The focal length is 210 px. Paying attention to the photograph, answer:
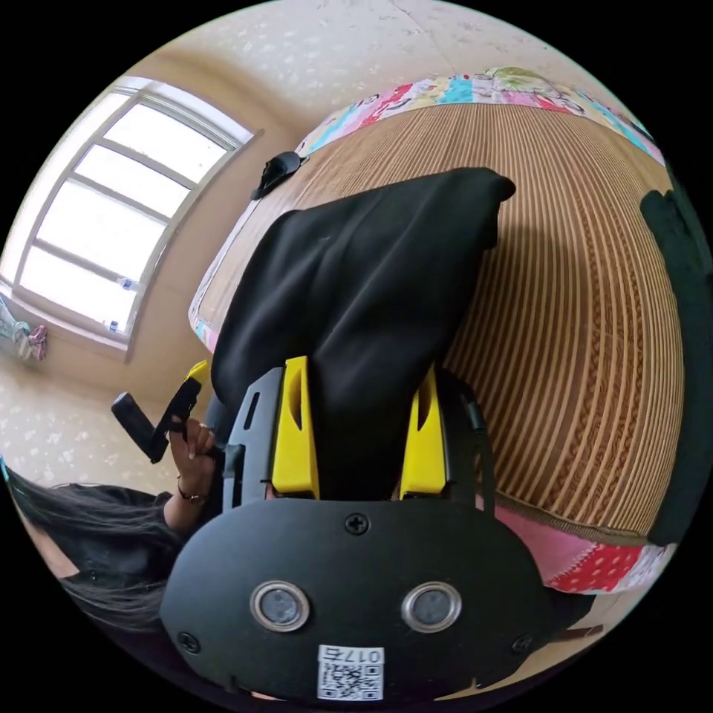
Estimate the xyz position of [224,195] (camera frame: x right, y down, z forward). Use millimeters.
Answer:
(-823, -1041, 878)

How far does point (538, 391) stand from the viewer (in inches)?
4.29

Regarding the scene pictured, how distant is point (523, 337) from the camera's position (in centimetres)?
12.3

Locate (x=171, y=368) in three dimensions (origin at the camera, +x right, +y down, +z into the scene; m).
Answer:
(-1.189, 0.028, 1.015)

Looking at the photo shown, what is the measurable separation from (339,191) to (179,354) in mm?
1334

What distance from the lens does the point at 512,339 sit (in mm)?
128

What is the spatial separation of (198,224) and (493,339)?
4.977 feet

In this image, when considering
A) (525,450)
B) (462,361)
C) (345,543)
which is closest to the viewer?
(345,543)

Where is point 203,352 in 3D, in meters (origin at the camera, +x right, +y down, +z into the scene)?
(-0.994, -0.073, 1.135)

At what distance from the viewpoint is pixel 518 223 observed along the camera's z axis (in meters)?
0.14

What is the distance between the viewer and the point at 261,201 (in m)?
0.64

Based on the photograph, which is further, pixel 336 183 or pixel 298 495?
pixel 336 183

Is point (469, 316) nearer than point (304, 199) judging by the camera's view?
Yes

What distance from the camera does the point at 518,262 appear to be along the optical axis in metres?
0.14

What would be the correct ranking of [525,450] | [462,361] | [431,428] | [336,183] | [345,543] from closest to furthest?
[345,543], [431,428], [525,450], [462,361], [336,183]

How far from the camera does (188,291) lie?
37.96 inches

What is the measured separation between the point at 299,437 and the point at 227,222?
1482 millimetres

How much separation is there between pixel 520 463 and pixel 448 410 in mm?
86

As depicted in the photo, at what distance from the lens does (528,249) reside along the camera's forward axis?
0.428 ft

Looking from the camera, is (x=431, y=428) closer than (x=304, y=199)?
Yes

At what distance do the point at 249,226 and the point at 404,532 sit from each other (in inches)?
33.94

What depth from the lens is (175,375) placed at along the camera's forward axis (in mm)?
1048

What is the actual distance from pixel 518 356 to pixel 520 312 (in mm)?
36
